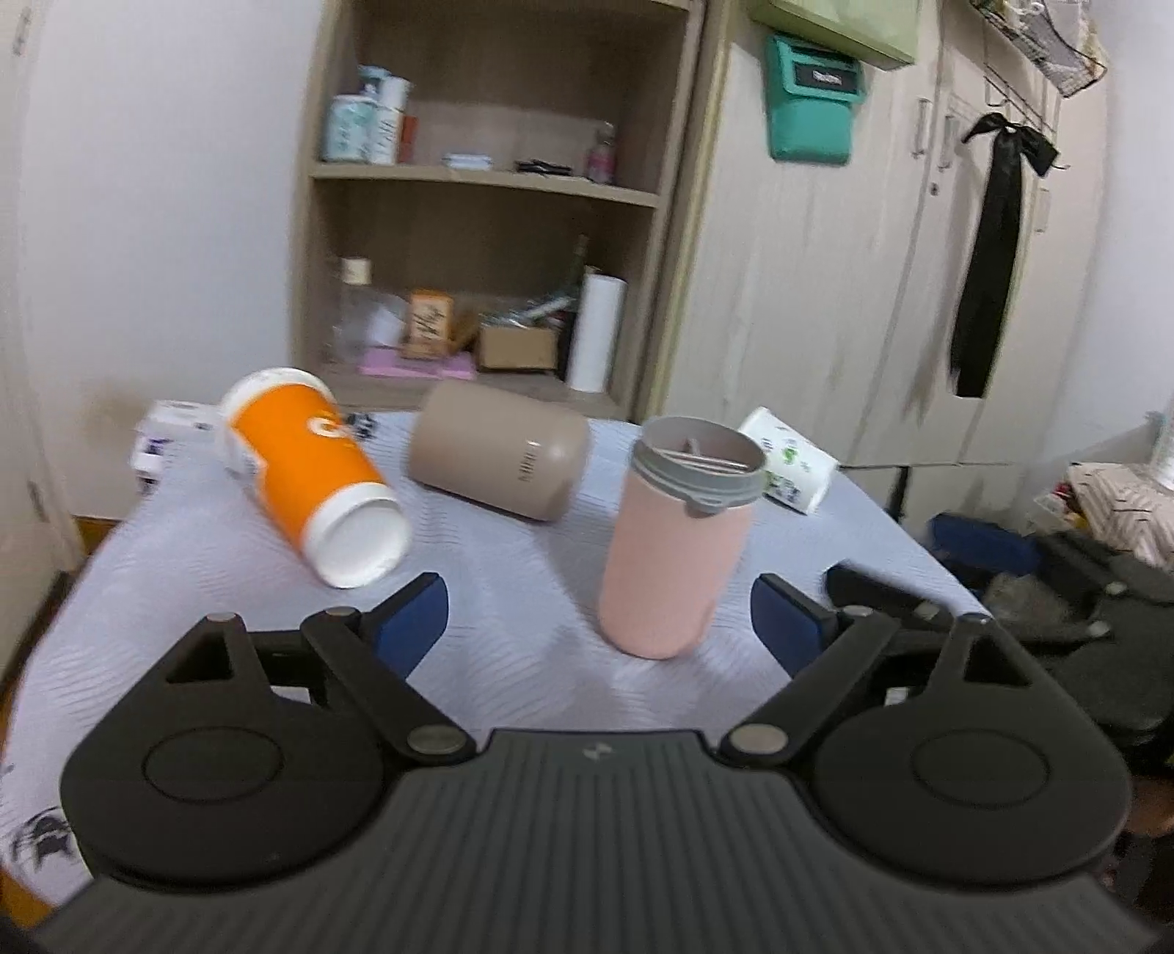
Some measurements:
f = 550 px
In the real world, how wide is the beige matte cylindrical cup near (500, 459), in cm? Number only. 7.4
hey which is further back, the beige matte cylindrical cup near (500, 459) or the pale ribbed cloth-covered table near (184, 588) beige matte cylindrical cup
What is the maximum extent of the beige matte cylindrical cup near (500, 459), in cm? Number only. 11.1
